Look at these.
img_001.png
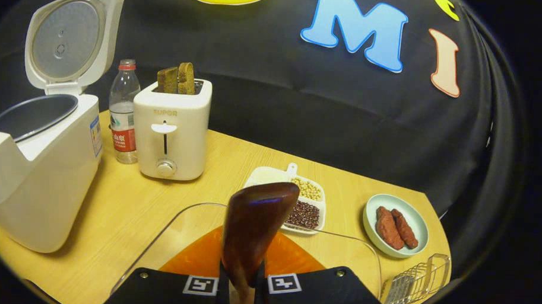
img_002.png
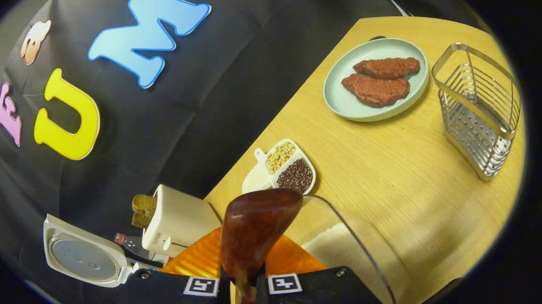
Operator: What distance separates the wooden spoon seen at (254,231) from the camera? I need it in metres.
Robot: 0.068 m
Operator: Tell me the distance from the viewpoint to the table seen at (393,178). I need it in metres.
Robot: 0.201 m
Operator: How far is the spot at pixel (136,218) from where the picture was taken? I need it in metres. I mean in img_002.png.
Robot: 0.296 m
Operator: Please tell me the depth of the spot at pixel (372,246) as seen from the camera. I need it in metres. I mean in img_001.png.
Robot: 0.274 m
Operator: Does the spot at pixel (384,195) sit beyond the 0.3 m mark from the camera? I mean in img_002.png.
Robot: No
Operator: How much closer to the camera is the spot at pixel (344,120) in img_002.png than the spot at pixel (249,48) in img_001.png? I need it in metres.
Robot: 0.140 m
